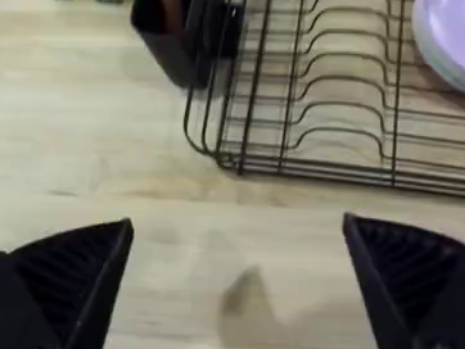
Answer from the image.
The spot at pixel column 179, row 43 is 119 mm above the tabletop.
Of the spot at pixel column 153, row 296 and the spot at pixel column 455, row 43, the spot at pixel column 153, row 296 is lower.
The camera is 456 mm above the tabletop.
